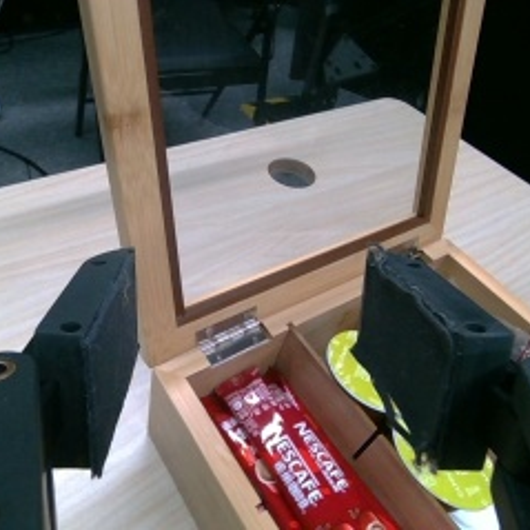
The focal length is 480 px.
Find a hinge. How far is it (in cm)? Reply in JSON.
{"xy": [231, 335], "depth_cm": 25.5}
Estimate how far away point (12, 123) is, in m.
1.564
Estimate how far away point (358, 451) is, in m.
0.243
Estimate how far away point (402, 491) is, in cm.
22.3
